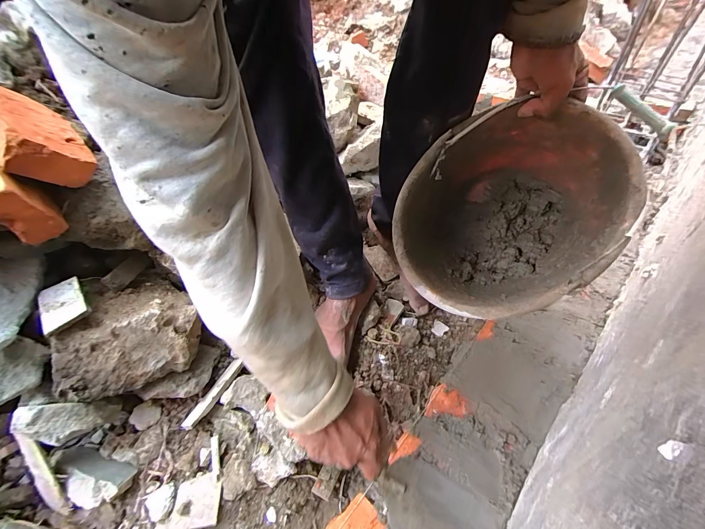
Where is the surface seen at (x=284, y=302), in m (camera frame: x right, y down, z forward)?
(-0.062, 0.035, 0.294)

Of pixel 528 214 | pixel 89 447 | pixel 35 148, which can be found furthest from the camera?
pixel 528 214

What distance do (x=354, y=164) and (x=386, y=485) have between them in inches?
21.16

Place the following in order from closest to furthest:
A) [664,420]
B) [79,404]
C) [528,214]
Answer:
[664,420], [79,404], [528,214]

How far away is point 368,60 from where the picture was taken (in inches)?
35.49

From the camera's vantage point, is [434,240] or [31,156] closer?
[31,156]

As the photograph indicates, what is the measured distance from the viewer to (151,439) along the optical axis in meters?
0.417

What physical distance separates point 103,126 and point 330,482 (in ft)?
1.530

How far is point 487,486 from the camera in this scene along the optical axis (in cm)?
43.2

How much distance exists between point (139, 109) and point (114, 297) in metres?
0.344

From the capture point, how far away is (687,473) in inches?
5.88

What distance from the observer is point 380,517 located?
416mm

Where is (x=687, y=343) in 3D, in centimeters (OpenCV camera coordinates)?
(22.9, 5.4, 22.1)

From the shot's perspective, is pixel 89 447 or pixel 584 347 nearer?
pixel 89 447

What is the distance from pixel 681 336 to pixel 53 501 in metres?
0.688

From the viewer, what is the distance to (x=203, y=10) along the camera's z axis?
0.604ft

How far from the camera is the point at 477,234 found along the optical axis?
58.4cm

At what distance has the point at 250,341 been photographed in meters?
0.283

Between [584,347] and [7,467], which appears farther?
[584,347]

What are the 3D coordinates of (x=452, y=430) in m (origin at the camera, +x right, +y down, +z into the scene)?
(0.151, 0.252, 0.489)

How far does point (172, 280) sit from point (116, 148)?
1.104 ft

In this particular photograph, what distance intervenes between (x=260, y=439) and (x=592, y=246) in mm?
517

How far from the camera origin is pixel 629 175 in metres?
0.369
